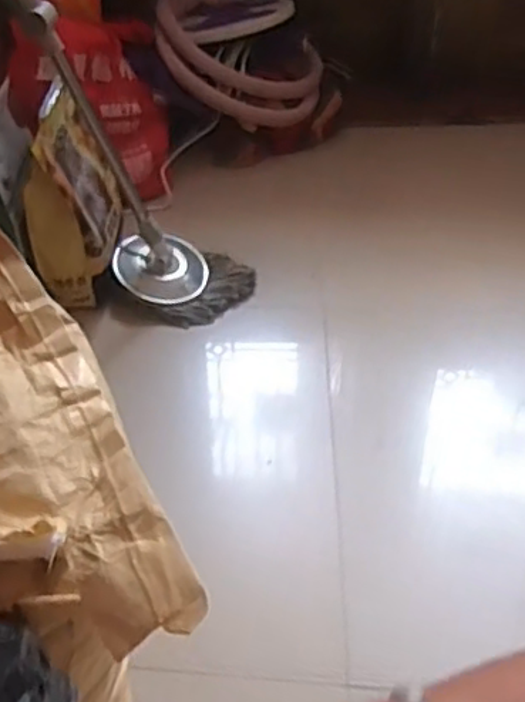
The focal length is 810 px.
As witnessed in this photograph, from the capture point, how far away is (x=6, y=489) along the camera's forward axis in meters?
0.507

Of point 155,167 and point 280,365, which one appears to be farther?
point 280,365

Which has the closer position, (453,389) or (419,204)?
(419,204)

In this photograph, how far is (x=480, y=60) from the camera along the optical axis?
190.9 centimetres

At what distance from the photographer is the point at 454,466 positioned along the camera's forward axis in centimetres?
274.8

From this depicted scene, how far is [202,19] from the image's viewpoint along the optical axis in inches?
64.45

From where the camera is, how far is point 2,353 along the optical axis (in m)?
0.587

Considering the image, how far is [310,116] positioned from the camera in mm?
1757

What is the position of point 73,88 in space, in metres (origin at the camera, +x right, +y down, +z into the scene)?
(-0.284, -0.394, 1.164)

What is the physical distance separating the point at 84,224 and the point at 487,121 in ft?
3.935

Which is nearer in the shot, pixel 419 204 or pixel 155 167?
pixel 155 167

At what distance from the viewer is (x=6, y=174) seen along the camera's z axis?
1.201m

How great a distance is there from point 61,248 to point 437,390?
63.66 inches

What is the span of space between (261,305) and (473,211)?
68.9cm

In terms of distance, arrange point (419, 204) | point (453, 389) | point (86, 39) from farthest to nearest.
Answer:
point (453, 389)
point (419, 204)
point (86, 39)

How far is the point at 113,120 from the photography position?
150.9 cm

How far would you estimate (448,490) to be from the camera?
2790 millimetres

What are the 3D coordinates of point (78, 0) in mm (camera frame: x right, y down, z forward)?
(-348, -666, 1459)

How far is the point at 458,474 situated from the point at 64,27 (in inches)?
76.32

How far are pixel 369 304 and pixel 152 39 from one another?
1.109 m

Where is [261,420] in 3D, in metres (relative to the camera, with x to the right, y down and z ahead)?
(-0.018, 0.231, 2.831)

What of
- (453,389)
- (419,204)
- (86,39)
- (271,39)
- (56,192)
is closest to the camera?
(56,192)

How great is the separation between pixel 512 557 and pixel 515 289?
904 millimetres
